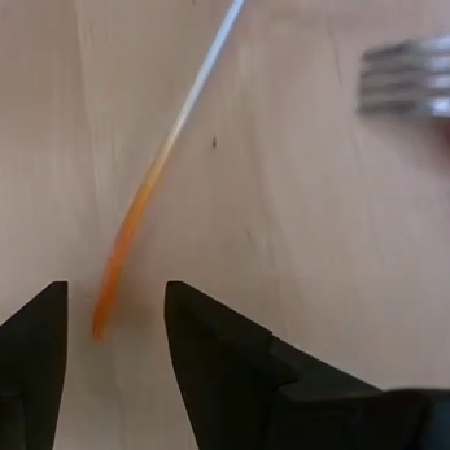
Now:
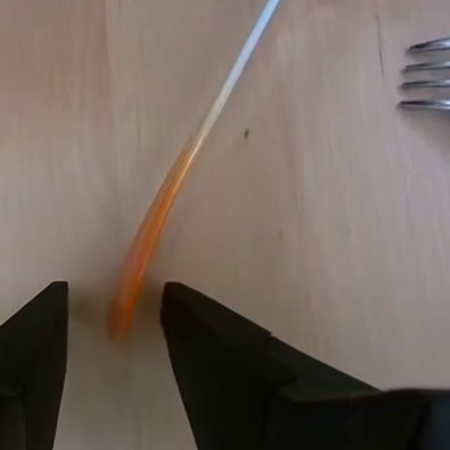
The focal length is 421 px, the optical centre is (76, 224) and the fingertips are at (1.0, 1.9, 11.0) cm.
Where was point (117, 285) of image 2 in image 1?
[101, 283]
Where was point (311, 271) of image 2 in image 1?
[282, 269]
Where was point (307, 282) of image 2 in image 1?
[278, 279]
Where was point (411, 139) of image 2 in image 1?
[370, 141]
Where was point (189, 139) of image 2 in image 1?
[159, 148]
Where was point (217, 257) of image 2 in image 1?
[190, 256]
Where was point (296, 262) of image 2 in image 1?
[266, 260]
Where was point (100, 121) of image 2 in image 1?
[77, 138]
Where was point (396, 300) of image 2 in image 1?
[364, 293]
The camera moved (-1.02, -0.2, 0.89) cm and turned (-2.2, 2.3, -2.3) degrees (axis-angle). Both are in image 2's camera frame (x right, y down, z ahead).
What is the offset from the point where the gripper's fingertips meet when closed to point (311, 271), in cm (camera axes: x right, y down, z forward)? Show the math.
Same point in image 1: (282, 269)
Lens distortion: small
With the camera's turn undone = (282, 269) rotated by (2.2, -2.3, 2.3) degrees = (259, 260)
Parallax in x = 259 - 311 = -52 px
Pixels from centre = 259 - 76 = 183 px
Depth = (focal length * move right - pixels from centre * move ahead) / parallax = (421 * (-1.02) - 183 * 0.89) / (-52) = (-429.42 - 162.87) / (-52) = -592.29 / (-52) = 11.4 cm
Right of the camera = (x - centre x) * depth / focal length = (311 - 76) * 11.4 / 421 = 6.4 cm
Down from the camera = (y - centre y) * depth / focal length = (271 - 224) * 11.4 / 421 = 1.3 cm
Offset = (right, down, depth) - fingertips = (6.4, 1.3, 11.4) - (1.0, 1.9, 11.0) = (5.4, -0.6, 0.4) cm
Would closing now pinch that exact spot? no
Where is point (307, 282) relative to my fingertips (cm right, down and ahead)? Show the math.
Same point in image 1: (278, 279)
Lens distortion: small
With the camera's turn undone = (278, 279) rotated by (2.2, -2.3, 2.3) degrees = (255, 269)
Parallax in x = 255 - 307 = -52 px
Pixels from centre = 255 - 76 = 179 px
Depth = (focal length * move right - pixels from centre * move ahead) / parallax = (421 * (-1.02) - 179 * 0.89) / (-52) = (-429.42 - 159.31) / (-52) = -588.73 / (-52) = 11.3 cm
Right of the camera = (x - centre x) * depth / focal length = (307 - 76) * 11.3 / 421 = 6.2 cm
Down from the camera = (y - centre y) * depth / focal length = (282 - 224) * 11.3 / 421 = 1.6 cm
Offset = (right, down, depth) - fingertips = (6.2, 1.6, 11.3) - (1.0, 1.9, 11.0) = (5.2, -0.3, 0.3) cm
Would closing now pinch that exact spot? no
